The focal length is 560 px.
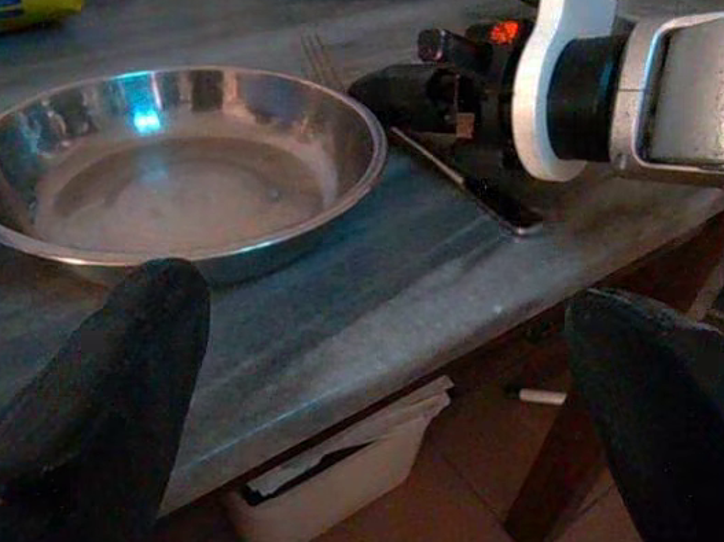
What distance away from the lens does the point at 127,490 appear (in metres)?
0.07

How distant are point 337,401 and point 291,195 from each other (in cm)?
10.3

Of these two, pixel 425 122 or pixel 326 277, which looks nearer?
pixel 326 277

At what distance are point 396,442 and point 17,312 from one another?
646mm

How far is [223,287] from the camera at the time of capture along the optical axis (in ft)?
0.64

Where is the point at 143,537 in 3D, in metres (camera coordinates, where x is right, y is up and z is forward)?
(-0.029, -0.036, 0.074)

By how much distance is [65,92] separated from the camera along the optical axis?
0.23 meters

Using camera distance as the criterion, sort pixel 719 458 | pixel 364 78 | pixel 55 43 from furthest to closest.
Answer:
1. pixel 55 43
2. pixel 364 78
3. pixel 719 458

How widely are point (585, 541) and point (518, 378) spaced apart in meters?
0.31

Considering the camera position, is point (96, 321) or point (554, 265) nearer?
point (96, 321)

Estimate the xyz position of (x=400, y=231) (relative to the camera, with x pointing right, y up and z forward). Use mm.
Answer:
(15, 16, 227)

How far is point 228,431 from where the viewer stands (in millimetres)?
155

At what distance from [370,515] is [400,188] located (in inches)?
29.09

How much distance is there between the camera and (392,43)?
402 millimetres

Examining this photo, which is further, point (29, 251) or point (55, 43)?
point (55, 43)

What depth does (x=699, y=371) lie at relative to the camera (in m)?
0.07

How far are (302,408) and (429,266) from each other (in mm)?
77

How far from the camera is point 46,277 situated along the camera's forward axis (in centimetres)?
19.2

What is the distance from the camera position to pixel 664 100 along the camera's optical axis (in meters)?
0.18

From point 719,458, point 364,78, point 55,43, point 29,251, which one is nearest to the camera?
point 719,458

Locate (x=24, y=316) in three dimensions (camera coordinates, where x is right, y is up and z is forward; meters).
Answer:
(-0.110, -0.015, 0.179)

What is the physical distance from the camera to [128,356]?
2.69 inches

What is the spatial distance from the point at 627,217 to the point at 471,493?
75.9 centimetres
